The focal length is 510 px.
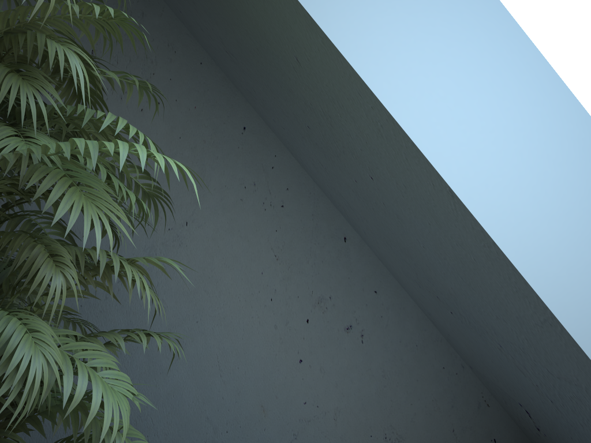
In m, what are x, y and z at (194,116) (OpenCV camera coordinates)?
(-0.41, -0.43, 2.08)

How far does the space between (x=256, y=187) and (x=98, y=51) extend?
32.5 inches

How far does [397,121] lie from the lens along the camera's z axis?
1018 millimetres

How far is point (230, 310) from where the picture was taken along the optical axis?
6.82 ft

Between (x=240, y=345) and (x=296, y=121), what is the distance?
95 cm

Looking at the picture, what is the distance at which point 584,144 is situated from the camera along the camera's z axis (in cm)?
106

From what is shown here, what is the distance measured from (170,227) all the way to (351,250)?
749 mm

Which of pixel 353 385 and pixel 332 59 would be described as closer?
pixel 332 59

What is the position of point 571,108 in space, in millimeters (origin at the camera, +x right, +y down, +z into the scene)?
(573, -234, 1062)

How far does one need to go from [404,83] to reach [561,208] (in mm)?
414

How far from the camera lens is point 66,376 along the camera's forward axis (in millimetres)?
839

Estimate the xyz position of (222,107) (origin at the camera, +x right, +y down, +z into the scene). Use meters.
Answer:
(-0.30, -0.47, 2.09)

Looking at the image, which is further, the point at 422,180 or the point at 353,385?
the point at 353,385

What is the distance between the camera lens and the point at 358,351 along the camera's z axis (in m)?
2.13

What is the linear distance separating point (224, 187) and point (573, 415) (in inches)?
56.1

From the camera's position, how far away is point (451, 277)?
147cm

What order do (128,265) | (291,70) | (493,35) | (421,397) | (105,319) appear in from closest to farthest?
(128,265) < (493,35) < (291,70) < (105,319) < (421,397)

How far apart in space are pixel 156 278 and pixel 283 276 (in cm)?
51

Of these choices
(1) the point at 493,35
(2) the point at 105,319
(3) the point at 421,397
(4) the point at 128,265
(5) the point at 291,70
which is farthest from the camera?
(3) the point at 421,397

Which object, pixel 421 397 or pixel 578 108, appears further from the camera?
pixel 421 397

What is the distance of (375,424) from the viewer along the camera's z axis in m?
2.13

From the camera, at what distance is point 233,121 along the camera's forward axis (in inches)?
82.6

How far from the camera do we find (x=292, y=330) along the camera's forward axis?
82.9 inches
